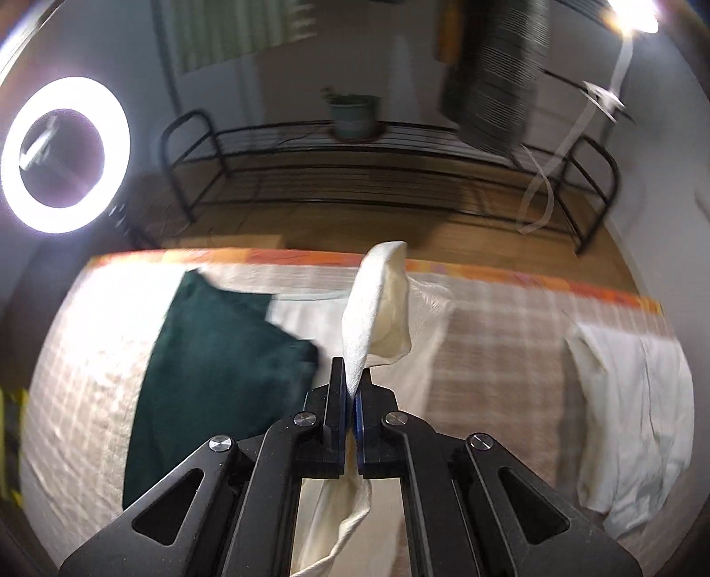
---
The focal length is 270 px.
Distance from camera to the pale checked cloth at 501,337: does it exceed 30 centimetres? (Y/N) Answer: N
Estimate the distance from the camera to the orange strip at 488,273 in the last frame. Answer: 26.9 centimetres
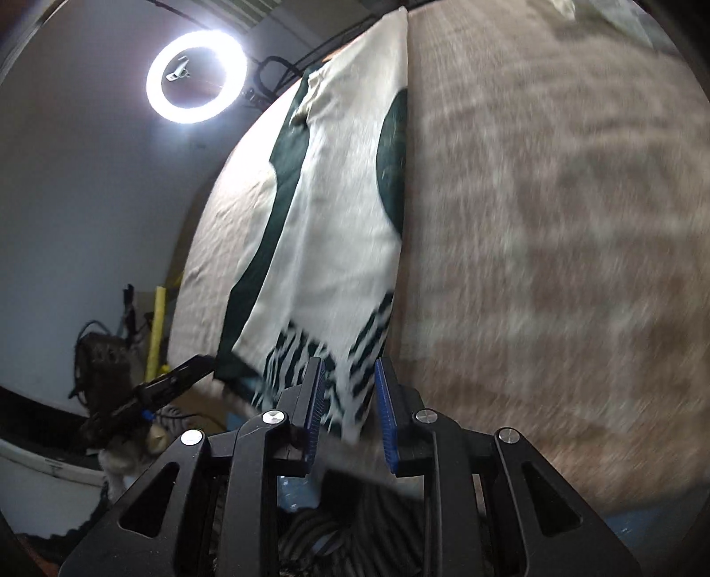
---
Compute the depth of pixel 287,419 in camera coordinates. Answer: 7.6 centimetres
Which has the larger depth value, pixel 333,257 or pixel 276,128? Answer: pixel 276,128
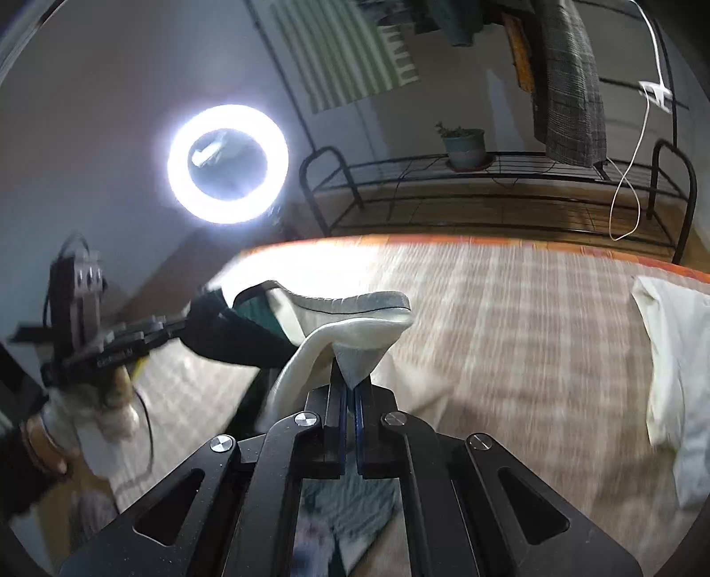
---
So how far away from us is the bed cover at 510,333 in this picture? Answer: 24.2 centimetres
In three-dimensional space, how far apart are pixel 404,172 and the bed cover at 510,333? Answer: 92.9 centimetres
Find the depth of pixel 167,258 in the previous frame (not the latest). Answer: 203.1 centimetres
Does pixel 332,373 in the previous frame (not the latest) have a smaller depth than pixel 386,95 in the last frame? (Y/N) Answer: Y
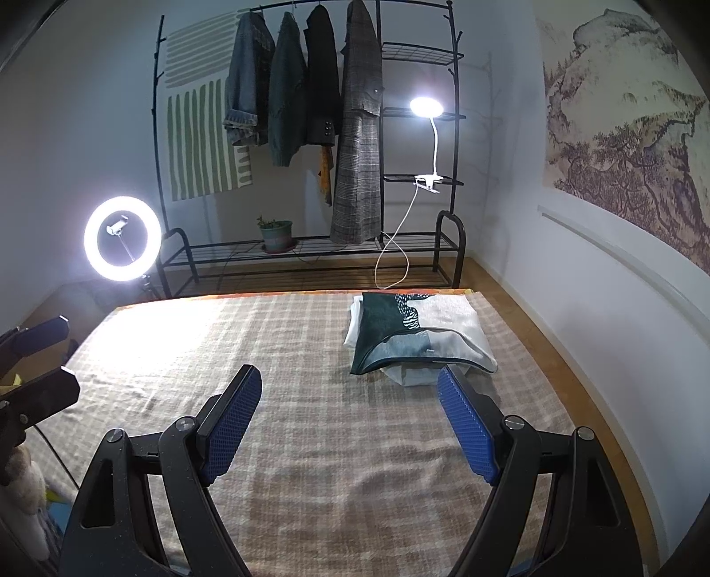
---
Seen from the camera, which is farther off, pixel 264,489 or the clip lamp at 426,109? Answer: the clip lamp at 426,109
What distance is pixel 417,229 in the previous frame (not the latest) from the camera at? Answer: 100.6 centimetres
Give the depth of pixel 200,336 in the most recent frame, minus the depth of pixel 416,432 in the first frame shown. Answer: 47.5 centimetres
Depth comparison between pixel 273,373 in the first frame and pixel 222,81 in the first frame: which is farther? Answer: pixel 222,81 in the first frame
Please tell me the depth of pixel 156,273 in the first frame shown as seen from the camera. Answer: 30.4 centimetres
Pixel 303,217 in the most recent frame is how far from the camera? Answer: 155.8 centimetres
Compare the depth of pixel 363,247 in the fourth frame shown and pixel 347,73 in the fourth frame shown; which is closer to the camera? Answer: pixel 347,73 in the fourth frame shown
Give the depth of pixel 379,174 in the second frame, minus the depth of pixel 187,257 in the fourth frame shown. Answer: -121.0 centimetres
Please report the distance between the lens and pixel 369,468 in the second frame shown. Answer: 13.1 centimetres
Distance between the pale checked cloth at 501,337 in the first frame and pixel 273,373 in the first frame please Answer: 20.8 centimetres
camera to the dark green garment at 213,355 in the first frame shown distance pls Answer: 23.1 centimetres
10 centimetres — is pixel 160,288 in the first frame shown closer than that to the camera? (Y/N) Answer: N
